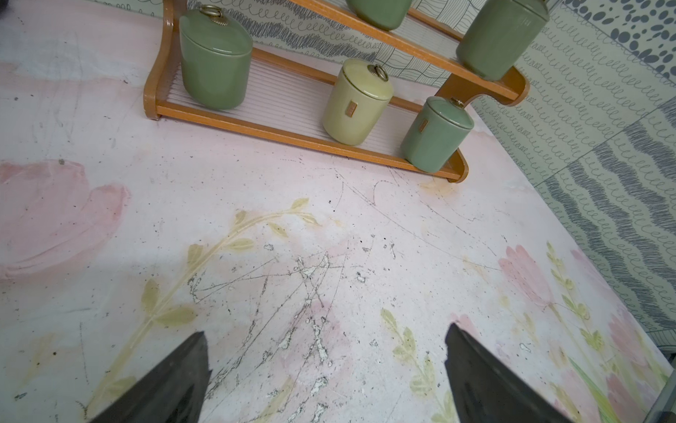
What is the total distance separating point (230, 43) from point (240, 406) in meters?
0.32

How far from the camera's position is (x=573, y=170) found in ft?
2.06

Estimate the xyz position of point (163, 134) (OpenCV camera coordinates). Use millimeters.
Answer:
(-203, -84, 277)

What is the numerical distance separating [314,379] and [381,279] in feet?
0.42

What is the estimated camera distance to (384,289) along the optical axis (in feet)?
0.99

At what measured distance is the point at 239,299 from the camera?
0.748 feet

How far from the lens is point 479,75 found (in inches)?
13.41

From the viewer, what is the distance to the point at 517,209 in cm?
53.5

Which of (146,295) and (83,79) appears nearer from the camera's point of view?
(146,295)

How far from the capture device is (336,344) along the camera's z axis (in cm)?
24.5

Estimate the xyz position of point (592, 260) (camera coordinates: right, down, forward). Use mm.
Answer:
(603, 108, 614)

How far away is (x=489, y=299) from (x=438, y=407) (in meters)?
0.17

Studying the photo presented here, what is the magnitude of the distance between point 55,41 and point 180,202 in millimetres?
255

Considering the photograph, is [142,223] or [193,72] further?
[193,72]

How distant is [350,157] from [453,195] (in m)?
0.21

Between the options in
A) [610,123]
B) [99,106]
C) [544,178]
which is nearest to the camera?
[99,106]

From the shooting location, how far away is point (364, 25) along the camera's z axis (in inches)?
10.41

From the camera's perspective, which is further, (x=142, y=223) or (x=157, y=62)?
(x=157, y=62)

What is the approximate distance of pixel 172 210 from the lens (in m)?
0.24

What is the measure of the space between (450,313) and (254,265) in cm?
25.0

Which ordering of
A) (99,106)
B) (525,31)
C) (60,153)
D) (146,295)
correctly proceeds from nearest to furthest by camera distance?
1. (146,295)
2. (60,153)
3. (99,106)
4. (525,31)

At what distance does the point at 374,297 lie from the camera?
0.951 ft

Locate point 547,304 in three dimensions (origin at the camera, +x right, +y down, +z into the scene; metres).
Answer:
(0.336, 0.139, 0.415)
